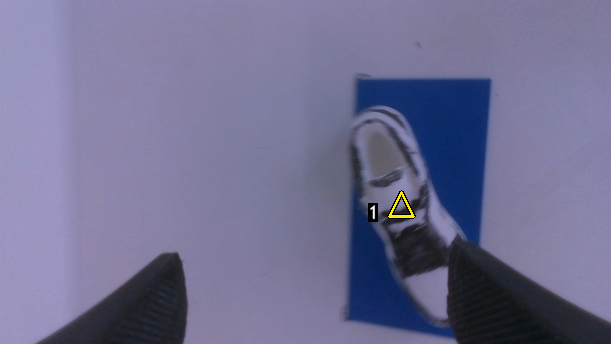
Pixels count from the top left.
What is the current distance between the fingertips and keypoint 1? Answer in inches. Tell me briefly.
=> 7.0 in.
